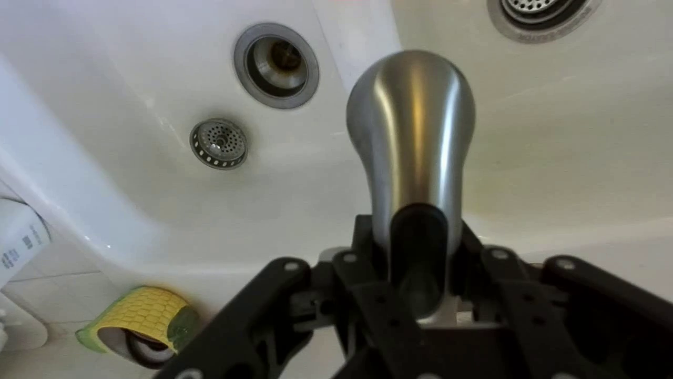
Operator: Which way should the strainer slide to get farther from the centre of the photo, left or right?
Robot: left
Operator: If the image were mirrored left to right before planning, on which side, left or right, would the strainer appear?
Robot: right
